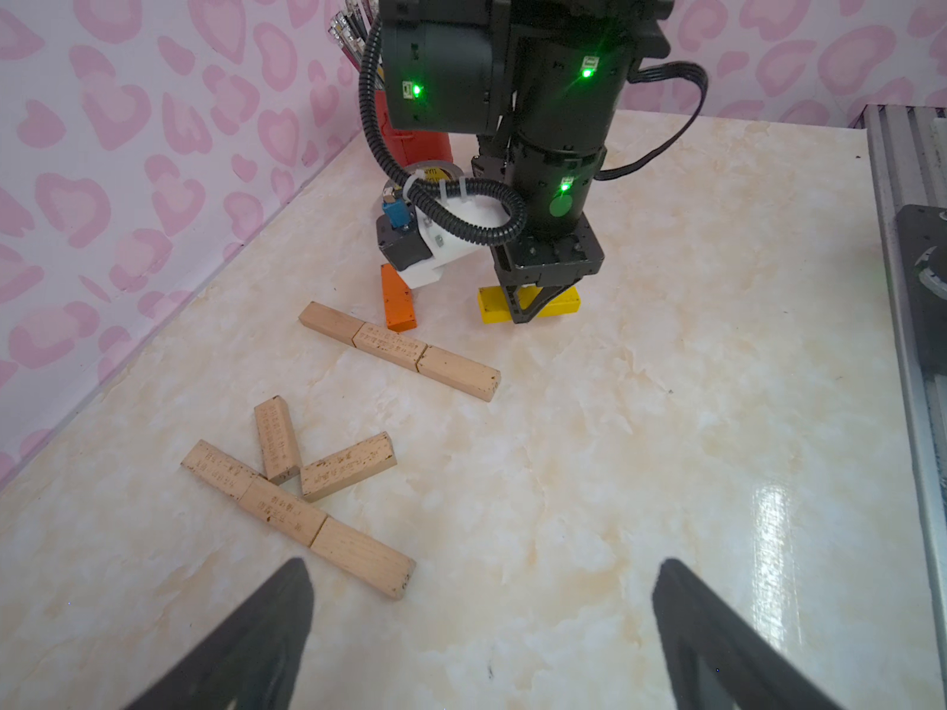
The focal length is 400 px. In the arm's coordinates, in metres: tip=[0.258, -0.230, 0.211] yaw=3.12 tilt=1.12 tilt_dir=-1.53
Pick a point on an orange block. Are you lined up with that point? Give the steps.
Orange block: pixel (398, 299)
Spot straight below the gripper: (523, 639)
Gap right in the picture ≈ -0.113 m
Gap up in the picture ≈ 0.277 m
Picture right, in the arm's axes = (cos(yaw), sin(yaw)) = (cos(3.12), sin(3.12)) = (-1.000, 0.022)
Picture up, in the arm's axes = (-sin(yaw), cos(yaw)) = (-0.022, -1.000)
Move = gap right · picture right + gap up · picture up = -0.113 · (-1.000, 0.022) + 0.277 · (-0.022, -1.000) = (0.107, -0.279) m
Goal = tip + move = (0.258, -0.230) + (0.107, -0.279) = (0.365, -0.509) m
Distance to move = √(0.107² + (-0.279)²) = 0.299 m
Lined up (within 0.02 m)? 0.299 ≥ 0.02, so no
